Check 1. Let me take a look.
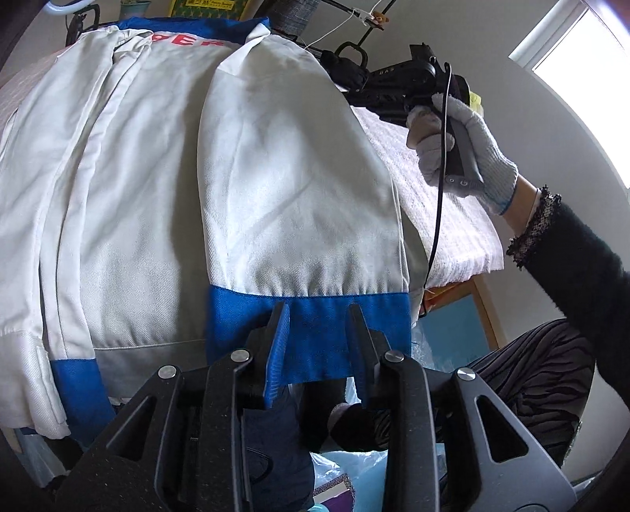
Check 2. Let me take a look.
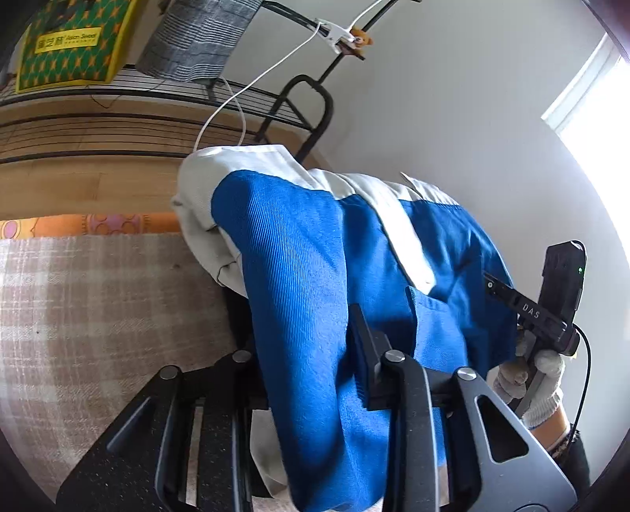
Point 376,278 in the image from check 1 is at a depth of 15.6 centimetres.
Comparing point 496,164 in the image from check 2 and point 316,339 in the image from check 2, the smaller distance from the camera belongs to point 316,339 in the image from check 2.
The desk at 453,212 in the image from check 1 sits 33.6 centimetres from the camera.
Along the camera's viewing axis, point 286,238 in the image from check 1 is 14.7 centimetres out.
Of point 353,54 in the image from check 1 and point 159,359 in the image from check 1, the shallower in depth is point 159,359 in the image from check 1.
